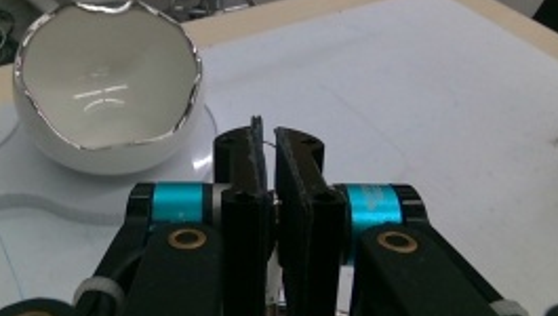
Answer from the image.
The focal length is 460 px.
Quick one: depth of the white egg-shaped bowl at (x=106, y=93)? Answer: 36.1 centimeters
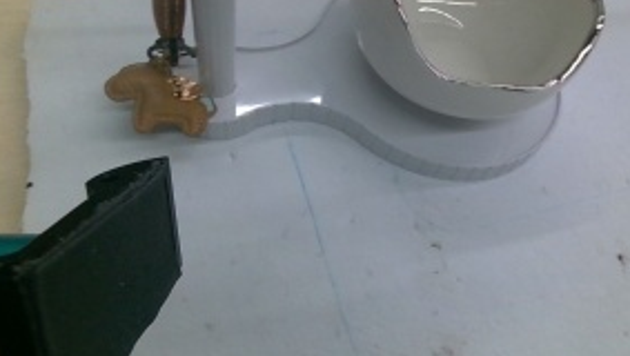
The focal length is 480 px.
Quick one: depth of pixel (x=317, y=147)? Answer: 27.9 centimeters
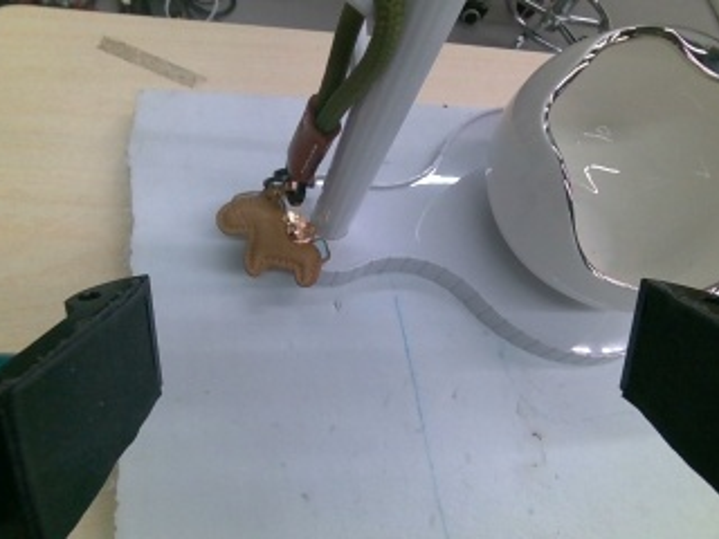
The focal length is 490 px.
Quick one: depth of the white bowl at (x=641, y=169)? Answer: 27.8 centimeters
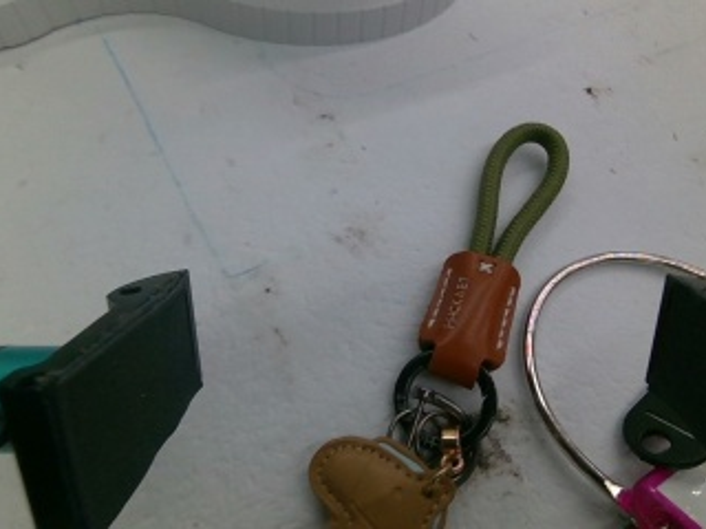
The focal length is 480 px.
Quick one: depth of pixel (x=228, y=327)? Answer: 14.2 centimeters
